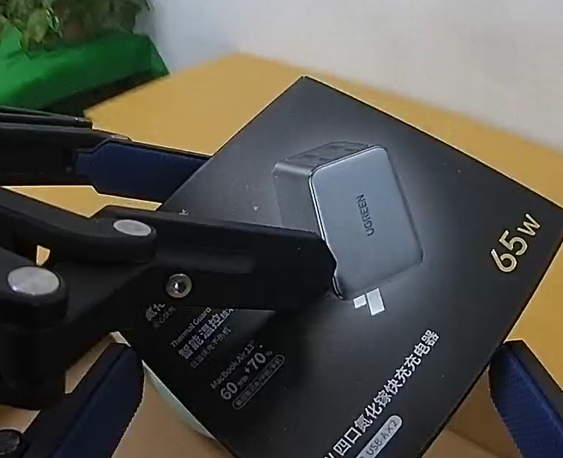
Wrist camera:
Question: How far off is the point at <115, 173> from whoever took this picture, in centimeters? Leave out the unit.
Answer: 14.3

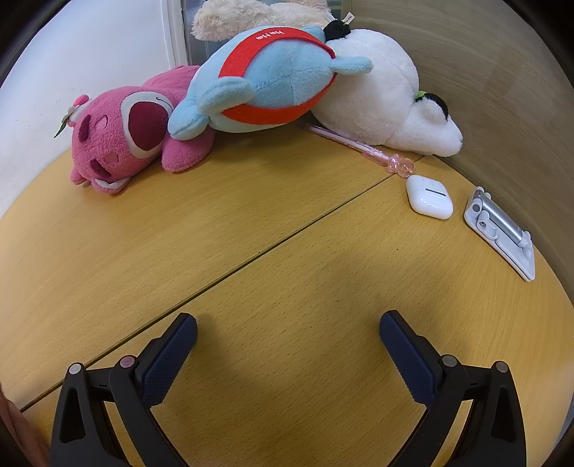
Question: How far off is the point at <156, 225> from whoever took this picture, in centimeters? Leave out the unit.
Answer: 16.2

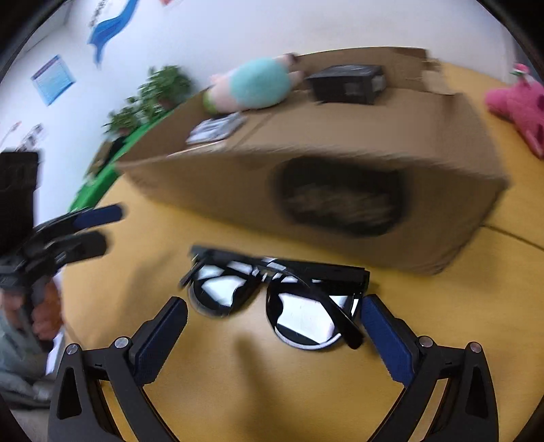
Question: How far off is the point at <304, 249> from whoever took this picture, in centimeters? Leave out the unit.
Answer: 14.1

